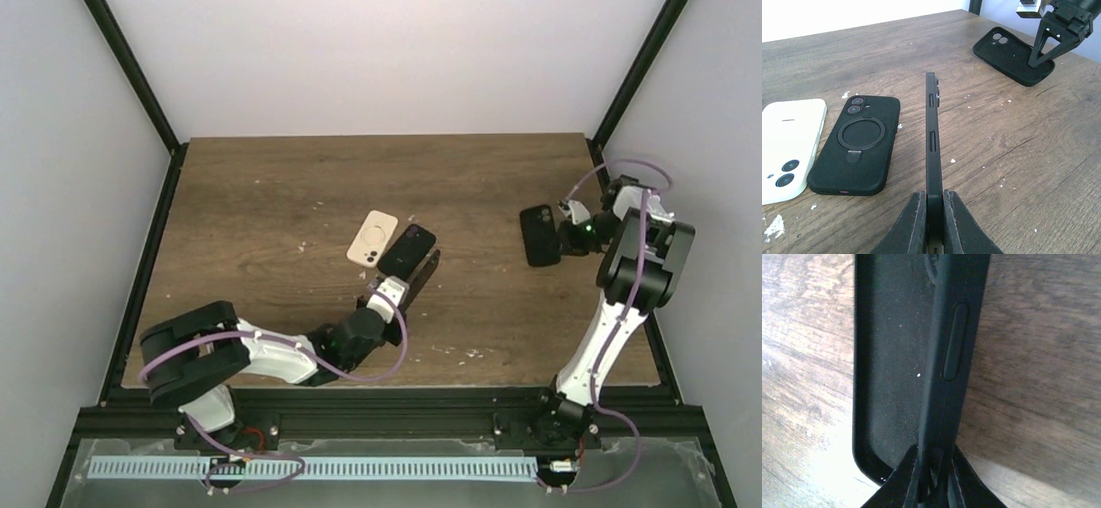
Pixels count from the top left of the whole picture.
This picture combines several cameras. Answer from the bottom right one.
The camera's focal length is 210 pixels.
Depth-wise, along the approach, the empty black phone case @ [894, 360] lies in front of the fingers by 3 centimetres.
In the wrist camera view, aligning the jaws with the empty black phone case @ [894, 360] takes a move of 2 centimetres left and 4 centimetres up.
